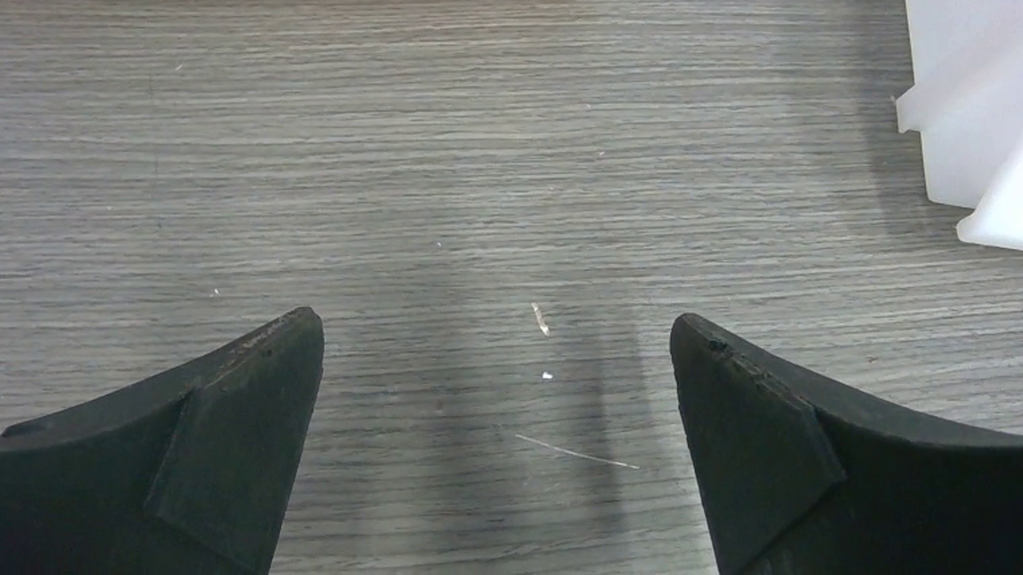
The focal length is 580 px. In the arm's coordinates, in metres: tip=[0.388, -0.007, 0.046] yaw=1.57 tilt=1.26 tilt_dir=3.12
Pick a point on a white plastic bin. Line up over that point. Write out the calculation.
White plastic bin: pixel (987, 104)
Spot straight below the gripper: (492, 349)
Offset right in the picture ≈ 0.146 m
Offset up in the picture ≈ 0.067 m
Picture right, in the arm's axes = (cos(yaw), sin(yaw)) = (cos(1.57), sin(1.57)) = (0.001, 1.000)
Picture up, in the arm's axes = (-sin(yaw), cos(yaw)) = (-1.000, 0.001)
Move = offset right × picture right + offset up × picture up = 0.146 × (0.001, 1.000) + 0.067 × (-1.000, 0.001) = (-0.067, 0.146) m
New position = tip + move = (0.388, -0.007) + (-0.067, 0.146) = (0.321, 0.139) m
Distance to move = √((-0.067)² + 0.146²) = 0.161 m
Lined up before moving (within 0.02 m)? 0.161 ≥ 0.02, so no
